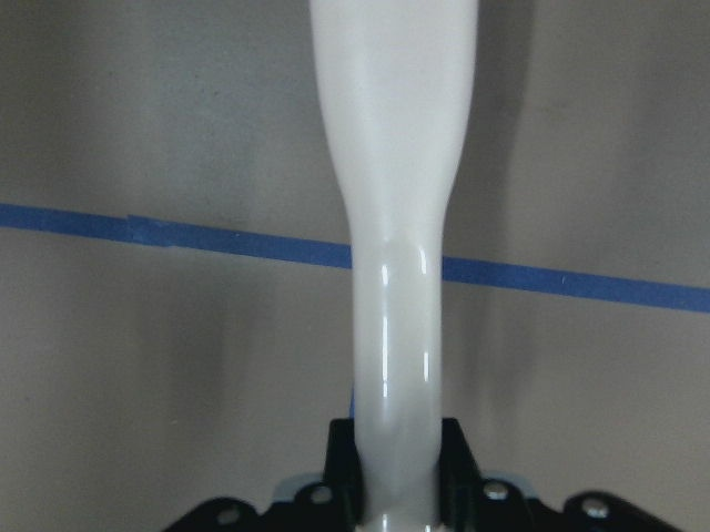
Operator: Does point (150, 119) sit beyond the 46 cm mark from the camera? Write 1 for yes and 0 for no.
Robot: 0
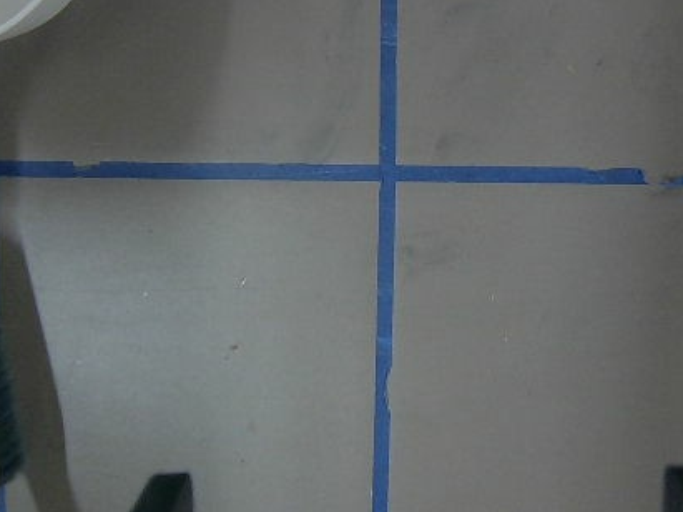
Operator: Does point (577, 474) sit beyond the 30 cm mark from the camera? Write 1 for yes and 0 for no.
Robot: 1
